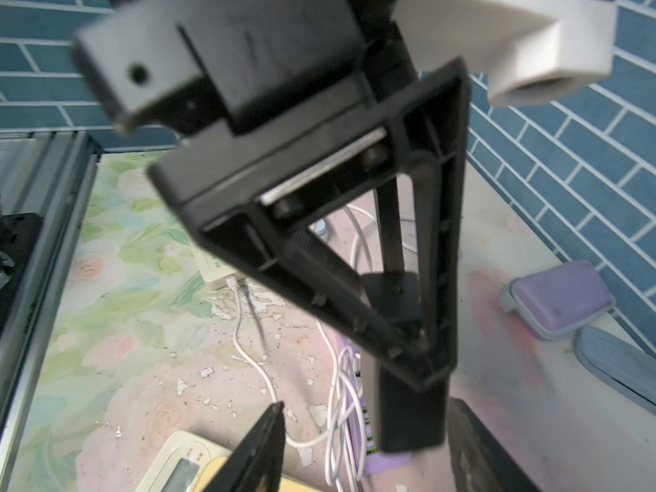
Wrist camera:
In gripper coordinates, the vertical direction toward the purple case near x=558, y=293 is down.
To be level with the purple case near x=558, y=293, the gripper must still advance 25.7 cm.
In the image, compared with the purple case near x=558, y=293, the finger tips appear lower.
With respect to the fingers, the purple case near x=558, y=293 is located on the right.
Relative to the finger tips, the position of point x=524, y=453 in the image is lower.
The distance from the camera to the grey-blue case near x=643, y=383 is 33.9 cm.
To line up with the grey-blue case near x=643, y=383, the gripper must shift right.
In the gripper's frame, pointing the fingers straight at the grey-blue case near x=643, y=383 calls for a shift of 34.8 cm to the right and 19.6 cm down.
